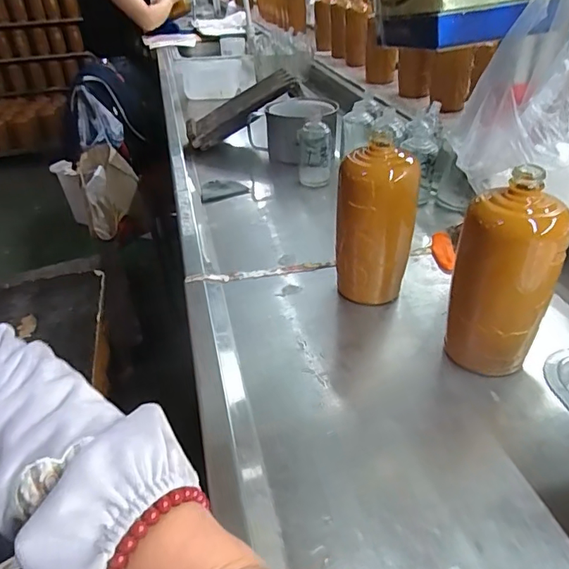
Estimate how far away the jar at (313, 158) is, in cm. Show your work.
Endpoints: (314, 119), (315, 188)
Actual span ≈ 11.7 cm
Apparent span = √((315 − 314)² + (188 − 119)²) = 69 px
Focal length ≈ 500 px
Distance = focal length × actual span / apparent span = 500 × 11.7 / 69 = 84.8 cm
